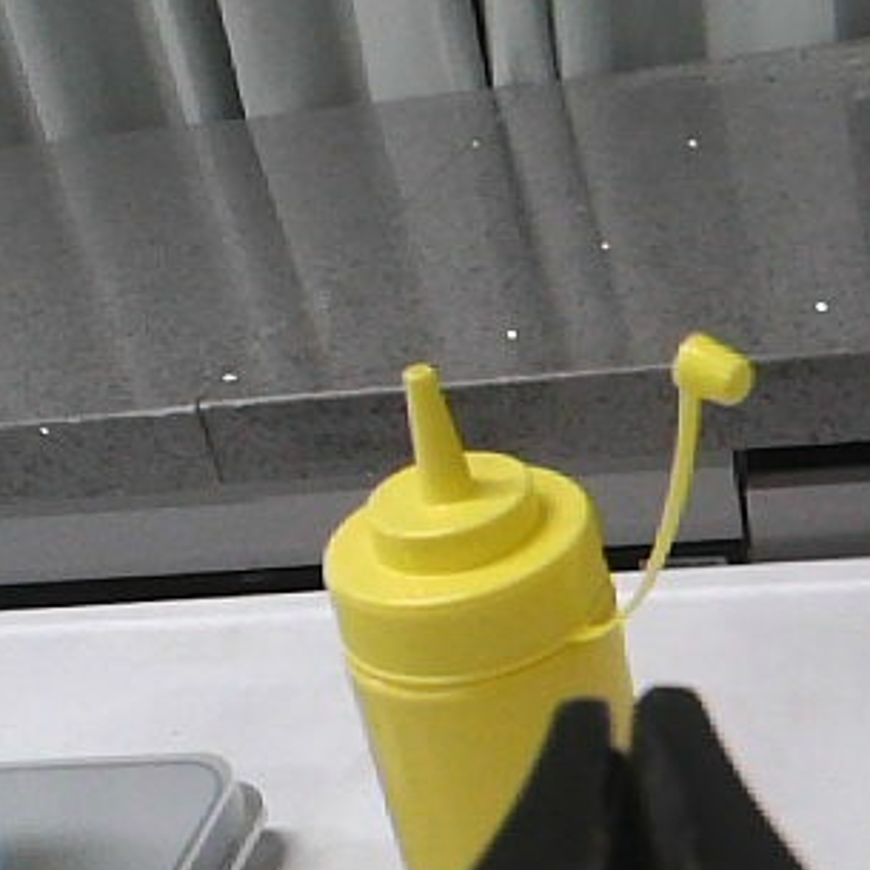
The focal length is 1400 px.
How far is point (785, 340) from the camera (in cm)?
56.6
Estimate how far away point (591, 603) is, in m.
0.31
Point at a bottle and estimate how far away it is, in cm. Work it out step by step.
Pixel: (472, 591)
Edges: (329, 543), (622, 646)
Span in the image = √((622 - 329)² + (646 - 543)²) = 311 px
Physical span ≈ 6.9 cm
Distance from the camera = focal length × physical span / span in the image = 1400 × 6.9 / 311 = 31.1 cm
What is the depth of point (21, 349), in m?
0.71
